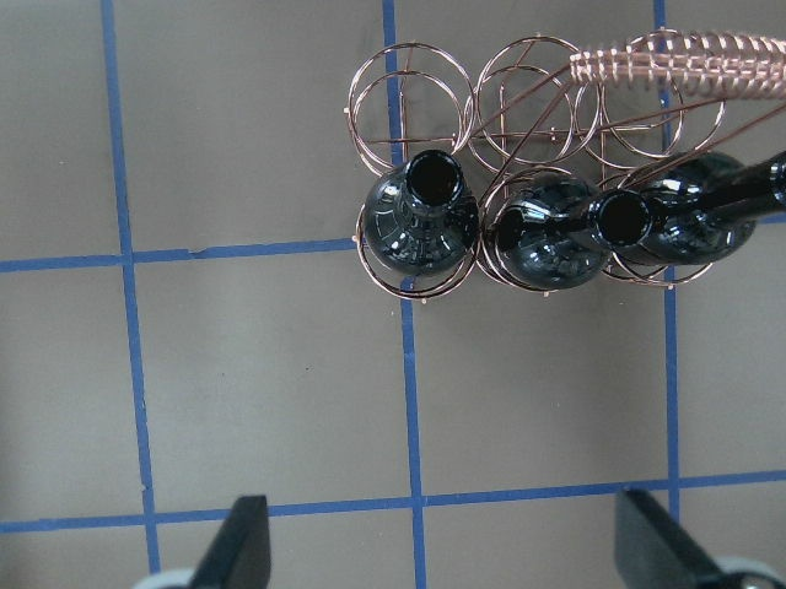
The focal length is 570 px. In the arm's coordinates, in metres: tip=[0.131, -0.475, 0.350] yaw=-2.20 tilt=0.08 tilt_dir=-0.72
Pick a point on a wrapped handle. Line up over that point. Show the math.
Wrapped handle: at (688, 57)
Going straight down, the gripper lands at: (408, 352)
Offset right in the image ≈ 0.083 m
Offset up in the image ≈ 0.132 m
Image right, in the arm's axes = (cos(yaw), sin(yaw)) = (cos(-2.20), sin(-2.20)) = (-0.589, -0.808)
Image up, in the arm's axes = (-sin(yaw), cos(yaw)) = (0.808, -0.589)
Move = offset right × image right + offset up × image up = 0.083 × (-0.589, -0.808) + 0.132 × (0.808, -0.589) = (0.058, -0.145) m
New position = tip + move = (0.131, -0.475) + (0.058, -0.145) = (0.189, -0.620) m
Distance to move = √(0.058² + (-0.145)²) = 0.156 m
Lined up to begin with (within 0.02 m)? 0.156 ≥ 0.02, so no
